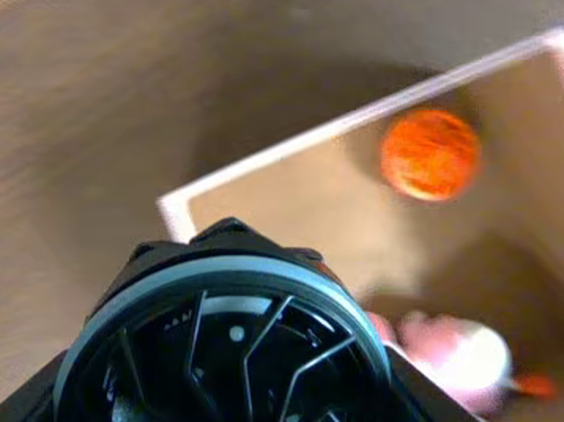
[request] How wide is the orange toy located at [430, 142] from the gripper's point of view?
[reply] About 54 mm.
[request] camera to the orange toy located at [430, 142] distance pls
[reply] That's 296 mm.
